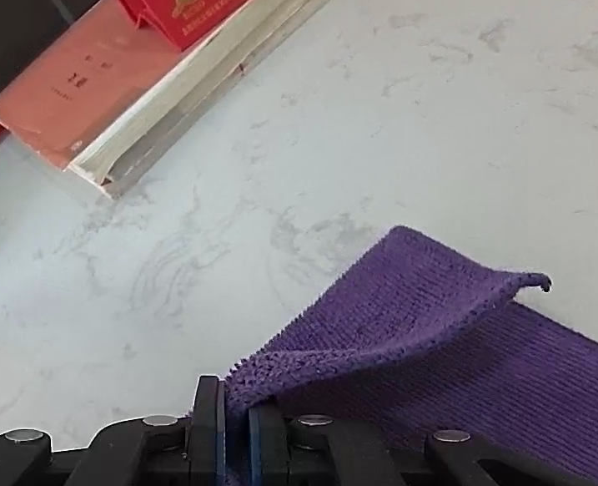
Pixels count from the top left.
Query: How far from the camera would you say the towel located at (595, 409) is, in cm? A rough figure will do. Answer in JSON.
Result: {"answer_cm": 18}
Query: What depth would a depth sensor at the camera report for the surface at (104, 107), in cm? A rough figure will do. Answer in JSON.
Result: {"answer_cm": 35}
Query: How far apart, point to point, are the surface at (575, 306) and the towel located at (595, 409), in cm? A rough figure will do. Answer in JSON.
Result: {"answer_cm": 4}
Query: How long would a straight line from the surface at (596, 225) to the surface at (28, 314) be, in cm? A rough figure will do. Answer in JSON.
Result: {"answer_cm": 28}
Query: How far from the camera would you say the surface at (520, 5) is, in cm? A rough figure will do. Answer in JSON.
Result: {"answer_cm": 31}
Query: What's the depth of the surface at (596, 225) in this frame, in cm? A rough figure will do. Answer in JSON.
Result: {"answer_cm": 22}
Query: Camera-to-surface at (575, 306) range, in cm? A rough figure will do. Answer in JSON.
Result: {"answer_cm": 20}
